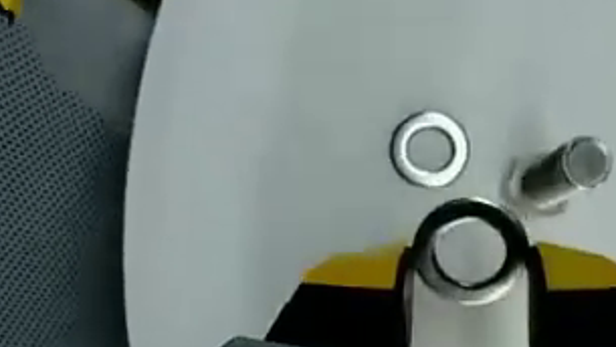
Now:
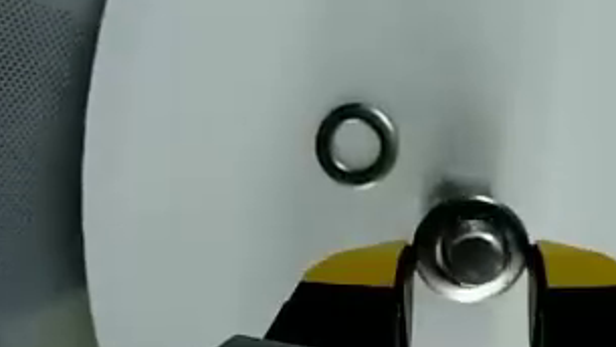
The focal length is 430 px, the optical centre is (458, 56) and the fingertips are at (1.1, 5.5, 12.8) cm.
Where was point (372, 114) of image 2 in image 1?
[439, 123]
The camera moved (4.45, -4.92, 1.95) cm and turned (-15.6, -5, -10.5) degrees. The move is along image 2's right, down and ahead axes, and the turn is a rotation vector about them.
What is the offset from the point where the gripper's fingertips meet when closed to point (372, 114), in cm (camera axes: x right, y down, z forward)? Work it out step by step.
Same point in image 1: (439, 123)
Lens distortion: small
With the camera's turn undone = (439, 123) rotated by (15.6, 5, 10.5) degrees = (475, 5)
Disparity in y = 5 - 114 = -109 px
Pixels from centre = 5 - 56 = -51 px
Depth = (focal length · move down - pixels from centre · move ahead) / disparity = (430 · (-4.92) - (-51) · 1.95) / (-109) = (-2115.6 - (-99.45)) / (-109) = -2016.15 / (-109) = 18.5 cm
Right of the camera = (x - centre x) · depth / focal length = (372 - 458) · 18.5 / 430 = -3.7 cm
Down from the camera = (y - centre y) · depth / focal length = (114 - 56) · 18.5 / 430 = 2.5 cm
Offset = (right, down, depth) - fingertips = (-3.7, 2.5, 18.5) - (1.1, 5.5, 12.8) = (-4.8, -3.0, 5.7) cm
If I closed now, would that point be between the fingertips? no
